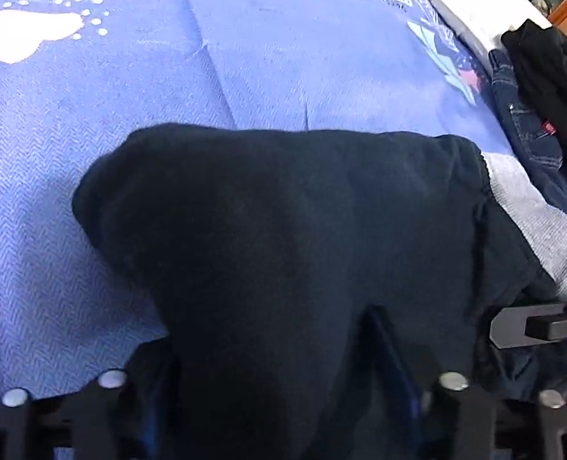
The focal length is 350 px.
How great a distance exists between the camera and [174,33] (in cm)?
19.4

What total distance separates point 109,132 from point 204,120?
5.1cm

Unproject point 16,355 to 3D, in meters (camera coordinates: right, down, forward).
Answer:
(-0.095, 0.045, 0.094)

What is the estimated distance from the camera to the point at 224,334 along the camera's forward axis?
0.086 metres

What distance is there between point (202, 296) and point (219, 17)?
22.0 centimetres

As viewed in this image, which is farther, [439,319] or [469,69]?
[469,69]

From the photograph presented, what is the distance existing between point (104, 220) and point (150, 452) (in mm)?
68

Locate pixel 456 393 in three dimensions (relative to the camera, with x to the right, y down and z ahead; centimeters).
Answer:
(4.0, 3.9, 7.0)

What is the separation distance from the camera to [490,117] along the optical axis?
0.440m

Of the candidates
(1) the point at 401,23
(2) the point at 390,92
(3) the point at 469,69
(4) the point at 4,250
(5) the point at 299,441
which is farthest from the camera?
(3) the point at 469,69

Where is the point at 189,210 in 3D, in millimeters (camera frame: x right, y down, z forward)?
(-24, -5, 90)

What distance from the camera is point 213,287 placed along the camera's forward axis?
0.088 meters

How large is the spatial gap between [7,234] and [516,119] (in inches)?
23.28

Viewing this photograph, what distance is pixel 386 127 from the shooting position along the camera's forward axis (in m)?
0.261

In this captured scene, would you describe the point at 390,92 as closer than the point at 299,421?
No

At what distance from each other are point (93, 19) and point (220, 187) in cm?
17.5

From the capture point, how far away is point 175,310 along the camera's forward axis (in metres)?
0.089

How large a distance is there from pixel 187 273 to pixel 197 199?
1.9cm

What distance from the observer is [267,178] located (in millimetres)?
98

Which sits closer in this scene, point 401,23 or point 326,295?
point 326,295

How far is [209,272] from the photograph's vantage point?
88mm

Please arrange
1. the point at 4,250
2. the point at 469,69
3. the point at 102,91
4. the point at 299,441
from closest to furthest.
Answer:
the point at 299,441 → the point at 4,250 → the point at 102,91 → the point at 469,69

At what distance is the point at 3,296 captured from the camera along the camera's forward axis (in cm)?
9.9
